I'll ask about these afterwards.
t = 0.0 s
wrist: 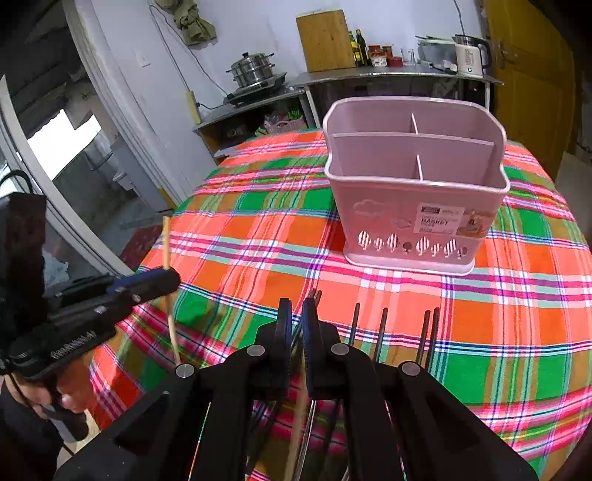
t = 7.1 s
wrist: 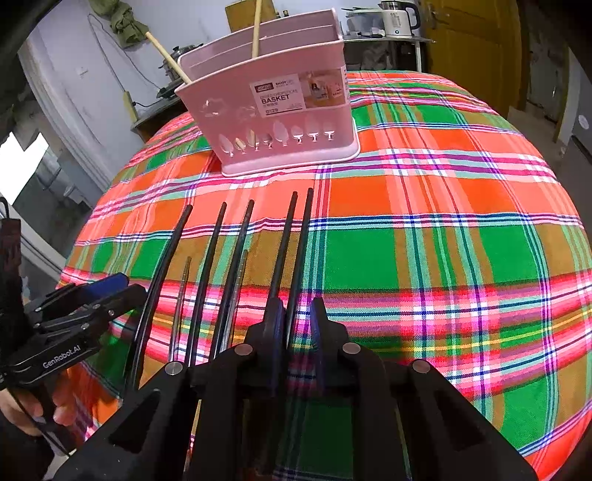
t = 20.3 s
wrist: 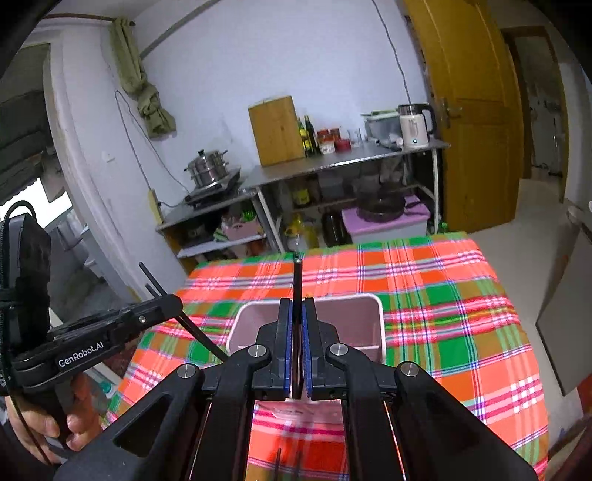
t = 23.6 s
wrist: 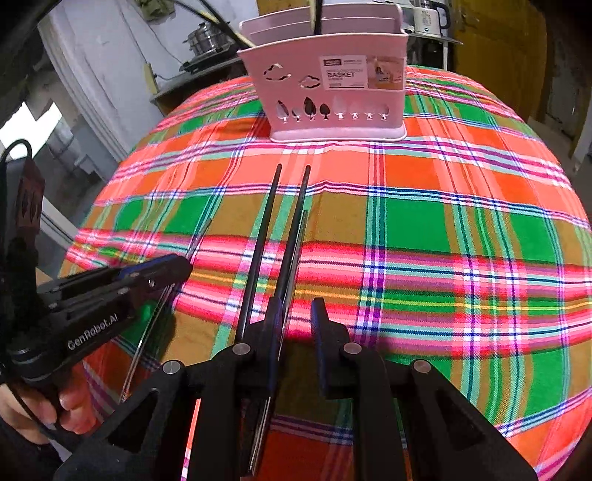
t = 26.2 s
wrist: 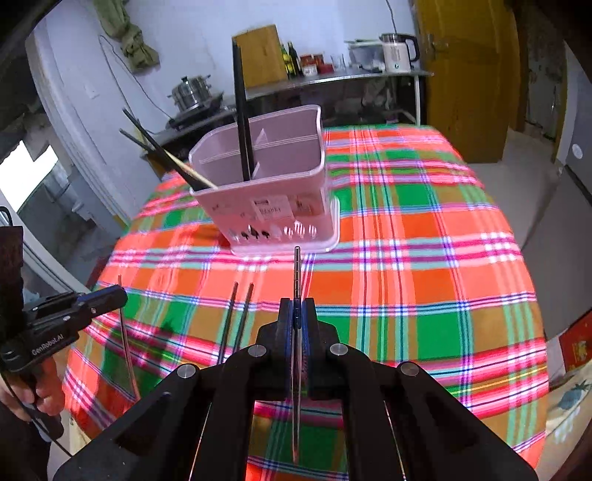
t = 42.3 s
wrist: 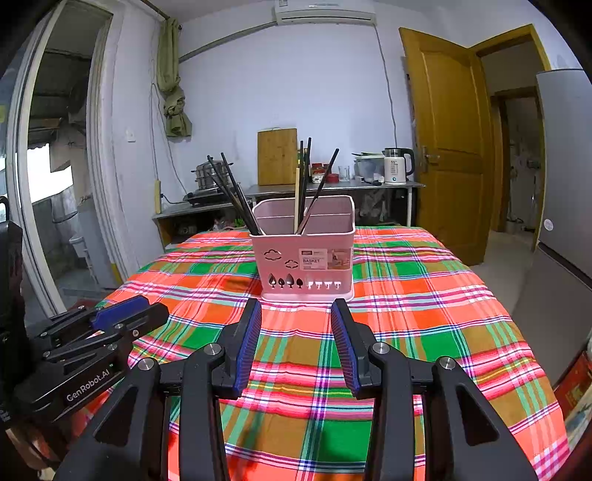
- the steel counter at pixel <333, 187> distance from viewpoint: 137cm
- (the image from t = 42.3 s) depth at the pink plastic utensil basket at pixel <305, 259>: 32cm
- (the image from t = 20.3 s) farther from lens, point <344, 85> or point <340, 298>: Point <344, 85>
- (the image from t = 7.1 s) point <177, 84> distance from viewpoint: 91cm
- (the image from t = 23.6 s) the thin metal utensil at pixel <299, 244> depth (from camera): 15cm
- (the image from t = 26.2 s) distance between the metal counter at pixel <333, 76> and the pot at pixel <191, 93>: 85cm
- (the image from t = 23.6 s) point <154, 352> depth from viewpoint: 13cm
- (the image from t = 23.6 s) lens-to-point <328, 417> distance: 9cm
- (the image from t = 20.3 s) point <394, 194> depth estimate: 132cm
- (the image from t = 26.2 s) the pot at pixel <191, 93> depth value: 105cm
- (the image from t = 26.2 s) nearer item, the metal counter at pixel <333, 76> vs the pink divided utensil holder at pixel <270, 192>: The pink divided utensil holder
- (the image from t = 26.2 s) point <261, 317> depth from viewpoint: 23cm
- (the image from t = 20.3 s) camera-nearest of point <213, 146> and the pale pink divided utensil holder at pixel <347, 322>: The pale pink divided utensil holder at pixel <347, 322>
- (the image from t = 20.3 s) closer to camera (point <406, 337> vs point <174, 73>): Point <406, 337>
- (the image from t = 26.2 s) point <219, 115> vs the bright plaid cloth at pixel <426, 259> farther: Point <219, 115>
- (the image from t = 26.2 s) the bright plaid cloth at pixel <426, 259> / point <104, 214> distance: 224cm
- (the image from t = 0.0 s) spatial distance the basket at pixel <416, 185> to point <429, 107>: 10cm
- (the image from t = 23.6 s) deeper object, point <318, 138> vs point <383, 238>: Point <318, 138>
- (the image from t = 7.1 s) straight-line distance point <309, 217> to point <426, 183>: 10cm
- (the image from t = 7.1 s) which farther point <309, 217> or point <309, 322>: Point <309, 217>
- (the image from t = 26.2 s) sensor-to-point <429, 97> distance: 98cm
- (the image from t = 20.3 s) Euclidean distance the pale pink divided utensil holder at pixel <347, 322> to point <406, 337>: 13cm
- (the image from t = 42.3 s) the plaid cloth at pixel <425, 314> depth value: 27cm
